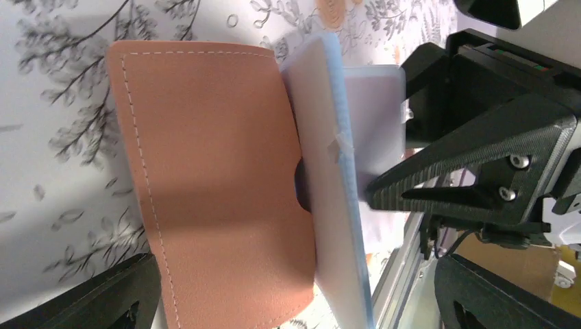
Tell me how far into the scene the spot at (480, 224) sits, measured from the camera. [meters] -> 0.444 m
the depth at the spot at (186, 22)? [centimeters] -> 10.2 cm
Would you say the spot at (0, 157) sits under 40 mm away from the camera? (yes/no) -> no
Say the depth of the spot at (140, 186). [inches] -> 3.4 in
